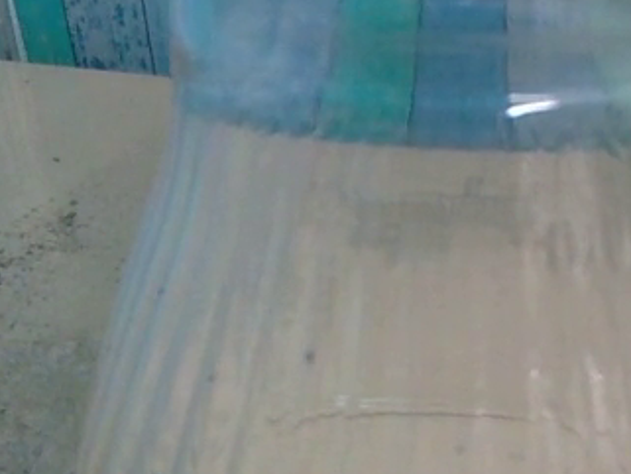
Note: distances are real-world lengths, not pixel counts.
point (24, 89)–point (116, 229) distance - 0.259 m
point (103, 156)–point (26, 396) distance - 0.231 m
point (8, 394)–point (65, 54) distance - 0.516 m
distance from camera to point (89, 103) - 0.589 m
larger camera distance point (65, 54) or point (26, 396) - point (65, 54)
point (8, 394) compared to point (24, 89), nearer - point (8, 394)
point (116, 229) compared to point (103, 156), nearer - point (116, 229)
